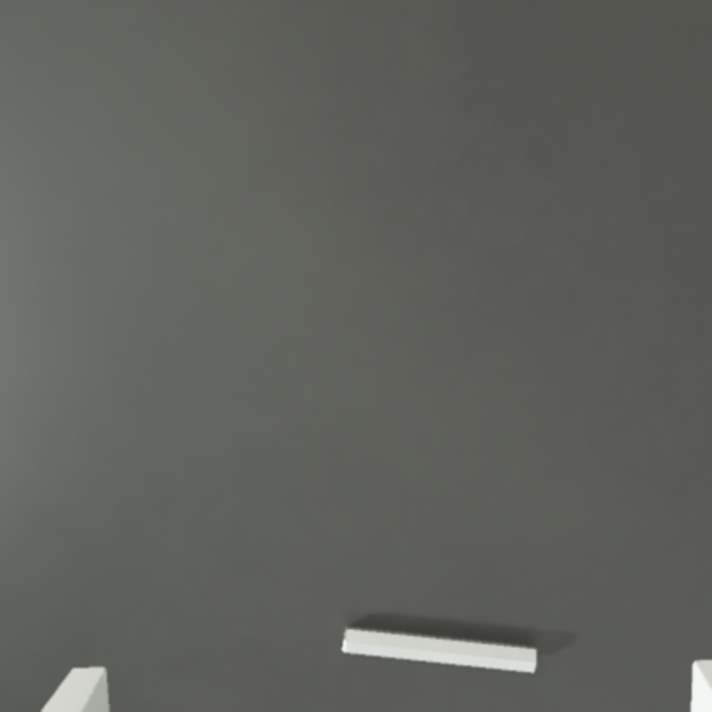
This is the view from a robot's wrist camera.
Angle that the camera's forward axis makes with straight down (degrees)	28°
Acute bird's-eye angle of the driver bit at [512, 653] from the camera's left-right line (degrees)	5°
